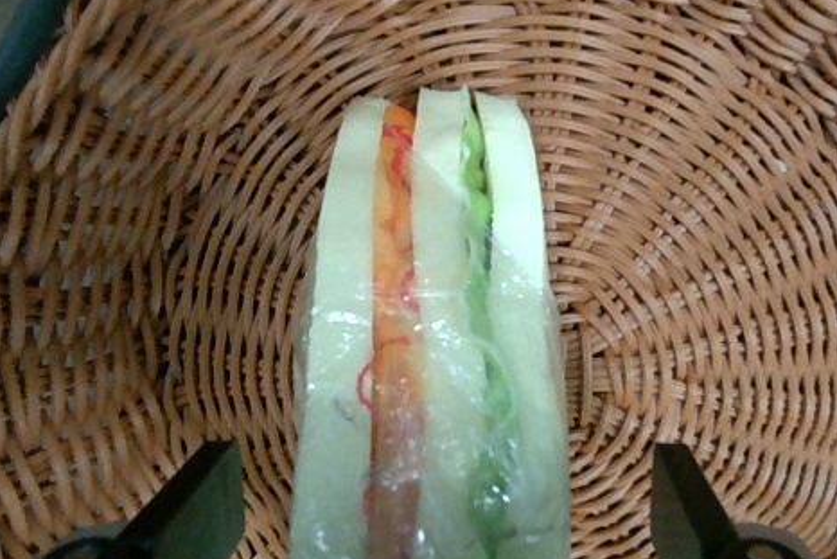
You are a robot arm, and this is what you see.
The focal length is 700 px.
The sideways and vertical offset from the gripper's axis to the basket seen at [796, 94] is 95mm right and 84mm up.
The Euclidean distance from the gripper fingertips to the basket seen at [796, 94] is 135mm.
